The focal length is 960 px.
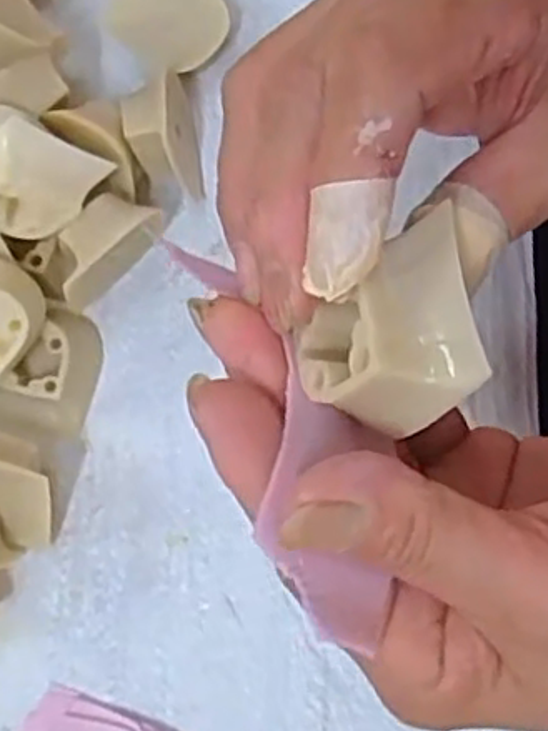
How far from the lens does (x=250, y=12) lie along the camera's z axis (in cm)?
41.7

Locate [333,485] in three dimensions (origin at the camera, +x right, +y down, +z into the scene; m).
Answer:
(0.012, 0.023, 0.187)

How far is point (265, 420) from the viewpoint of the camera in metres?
0.20

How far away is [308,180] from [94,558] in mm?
235

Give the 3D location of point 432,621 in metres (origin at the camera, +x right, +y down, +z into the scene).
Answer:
(0.033, 0.053, 0.201)

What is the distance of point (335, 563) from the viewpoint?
0.20m

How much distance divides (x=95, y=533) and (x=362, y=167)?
0.800ft

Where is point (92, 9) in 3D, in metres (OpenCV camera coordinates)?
(-0.078, -0.156, 0.429)

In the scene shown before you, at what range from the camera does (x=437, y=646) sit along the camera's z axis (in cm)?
20.0

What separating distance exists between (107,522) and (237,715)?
8.8 centimetres

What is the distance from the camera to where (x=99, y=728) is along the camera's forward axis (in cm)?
36.7

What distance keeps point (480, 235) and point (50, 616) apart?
252 mm

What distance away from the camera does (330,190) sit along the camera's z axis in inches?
7.39

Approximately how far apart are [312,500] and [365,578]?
2.3 cm

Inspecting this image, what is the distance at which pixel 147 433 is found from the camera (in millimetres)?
394

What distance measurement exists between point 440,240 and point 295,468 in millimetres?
56

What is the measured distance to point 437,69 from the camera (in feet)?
0.60

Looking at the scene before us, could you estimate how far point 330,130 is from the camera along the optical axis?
187 mm
